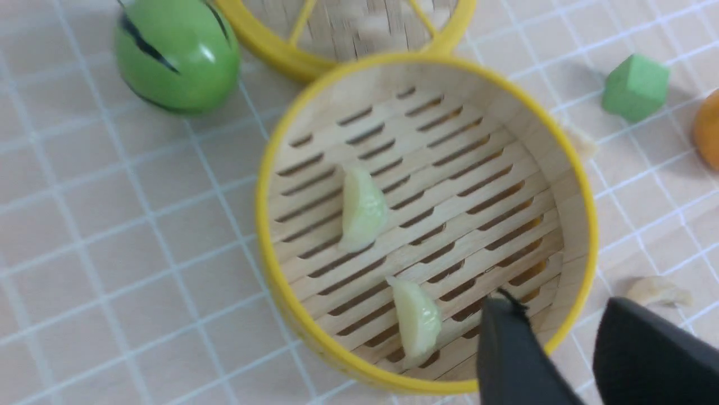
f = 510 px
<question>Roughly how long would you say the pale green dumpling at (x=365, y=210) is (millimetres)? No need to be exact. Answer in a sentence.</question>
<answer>The span of the pale green dumpling at (x=365, y=210) along its longest direction is 51 mm.</answer>
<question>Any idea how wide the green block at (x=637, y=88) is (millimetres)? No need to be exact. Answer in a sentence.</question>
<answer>The breadth of the green block at (x=637, y=88) is about 49 mm.</answer>
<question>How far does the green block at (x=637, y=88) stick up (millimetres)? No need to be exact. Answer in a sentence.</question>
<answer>As it sits, the green block at (x=637, y=88) is 35 mm tall.</answer>
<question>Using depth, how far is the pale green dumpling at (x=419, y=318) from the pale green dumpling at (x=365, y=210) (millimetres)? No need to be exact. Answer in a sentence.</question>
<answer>A string stretched from the pale green dumpling at (x=419, y=318) to the pale green dumpling at (x=365, y=210) would measure 74 mm.</answer>
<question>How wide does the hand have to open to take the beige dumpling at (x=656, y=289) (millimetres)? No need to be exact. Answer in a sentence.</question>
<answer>The width of the beige dumpling at (x=656, y=289) is 22 mm.</answer>
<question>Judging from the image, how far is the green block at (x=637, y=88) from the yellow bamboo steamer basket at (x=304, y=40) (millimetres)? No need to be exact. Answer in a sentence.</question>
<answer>The real-world distance between the green block at (x=637, y=88) and the yellow bamboo steamer basket at (x=304, y=40) is approximately 261 mm.</answer>
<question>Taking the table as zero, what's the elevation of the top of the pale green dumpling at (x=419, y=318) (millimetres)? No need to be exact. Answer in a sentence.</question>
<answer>The top of the pale green dumpling at (x=419, y=318) is 55 mm above the table.</answer>
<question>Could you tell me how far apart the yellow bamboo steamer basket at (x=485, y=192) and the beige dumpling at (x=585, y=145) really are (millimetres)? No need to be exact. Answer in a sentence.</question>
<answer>A straight line from the yellow bamboo steamer basket at (x=485, y=192) to the beige dumpling at (x=585, y=145) would be 120 mm long.</answer>
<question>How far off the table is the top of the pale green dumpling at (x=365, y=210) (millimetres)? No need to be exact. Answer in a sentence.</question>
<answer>The top of the pale green dumpling at (x=365, y=210) is 56 mm above the table.</answer>
